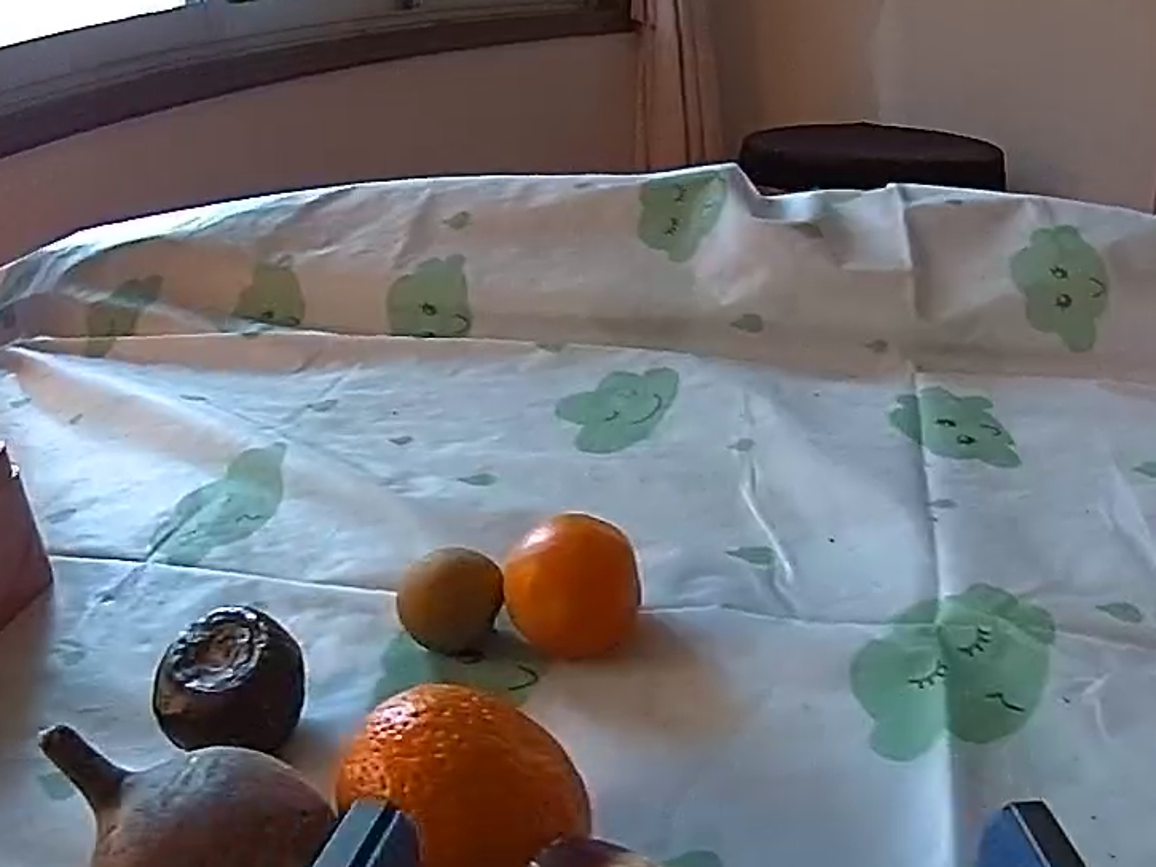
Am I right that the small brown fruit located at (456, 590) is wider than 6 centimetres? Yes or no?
no
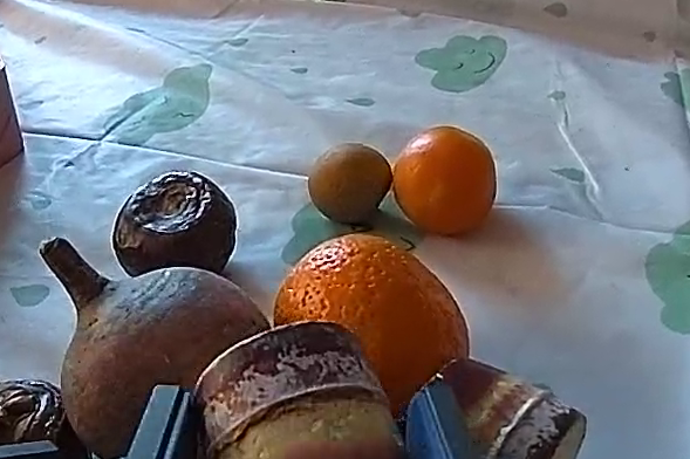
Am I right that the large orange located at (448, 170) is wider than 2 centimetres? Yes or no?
yes
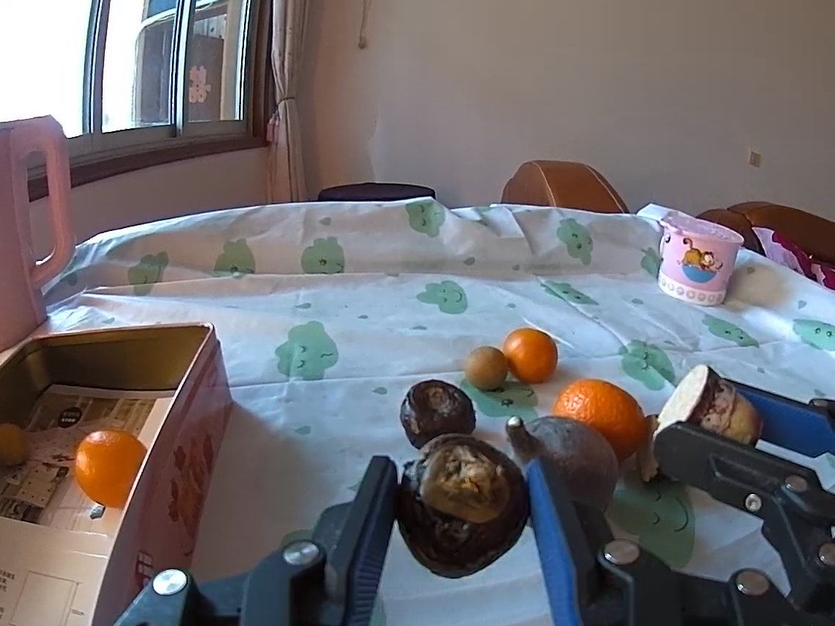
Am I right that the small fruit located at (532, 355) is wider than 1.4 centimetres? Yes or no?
yes
